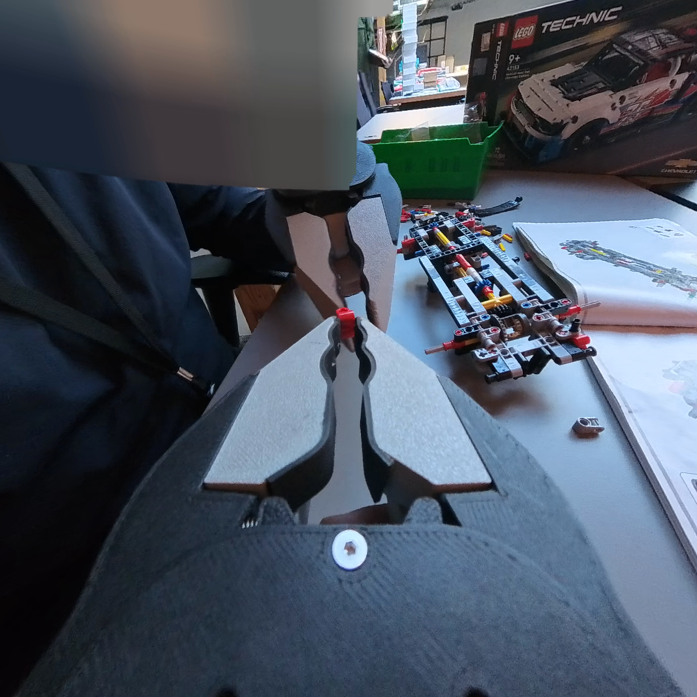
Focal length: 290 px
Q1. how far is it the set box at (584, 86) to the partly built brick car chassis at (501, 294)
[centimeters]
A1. 62.2 centimeters

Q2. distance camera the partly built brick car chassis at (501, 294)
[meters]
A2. 0.254 meters

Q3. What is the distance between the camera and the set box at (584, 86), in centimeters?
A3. 55.2 centimeters

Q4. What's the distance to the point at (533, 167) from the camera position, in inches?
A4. 26.3 inches

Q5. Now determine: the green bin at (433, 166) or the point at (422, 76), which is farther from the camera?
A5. the point at (422, 76)

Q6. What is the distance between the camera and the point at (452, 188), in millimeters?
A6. 569 millimeters

